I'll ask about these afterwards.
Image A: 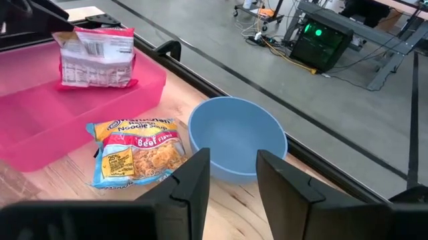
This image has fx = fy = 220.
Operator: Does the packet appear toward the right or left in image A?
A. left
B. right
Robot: A
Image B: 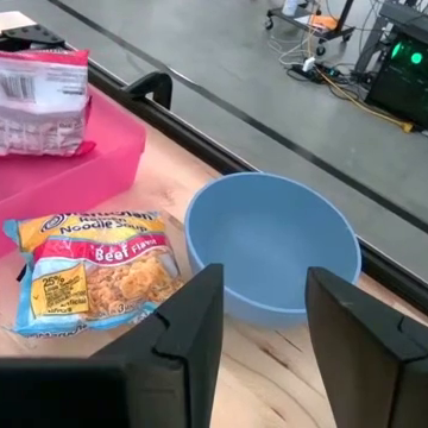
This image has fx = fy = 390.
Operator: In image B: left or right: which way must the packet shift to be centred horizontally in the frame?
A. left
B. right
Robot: B
